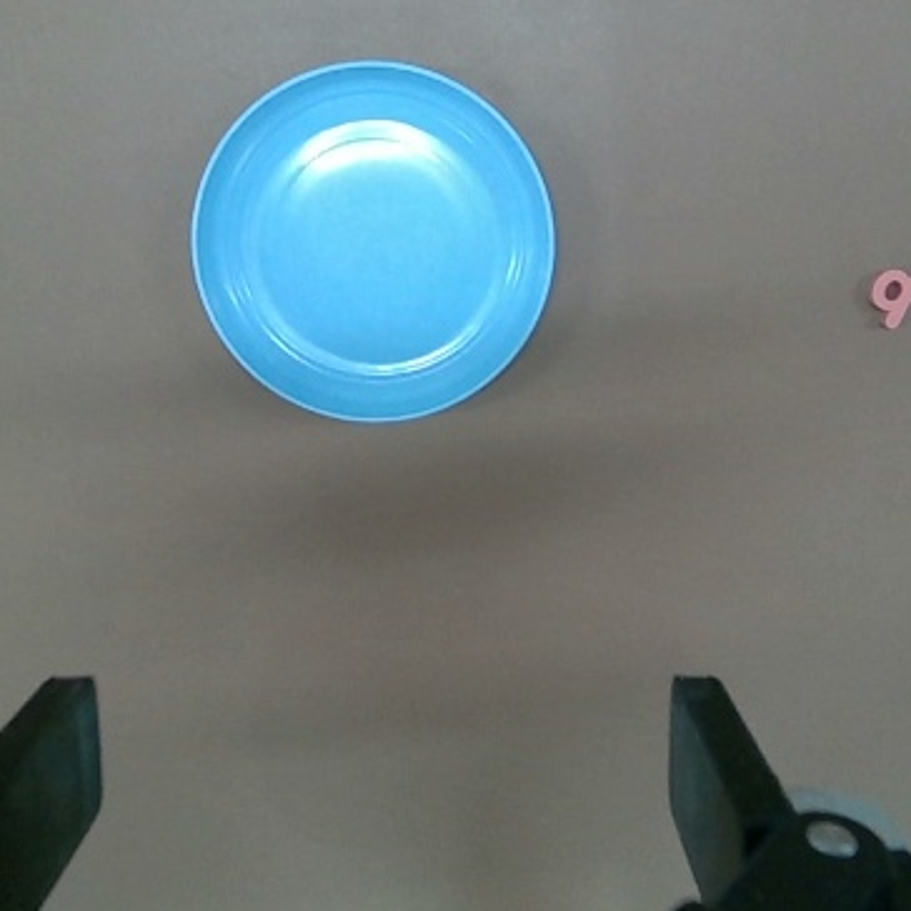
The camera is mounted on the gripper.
**Would you mind estimating how wide the blue plate is? [inches]**
7.8 inches.

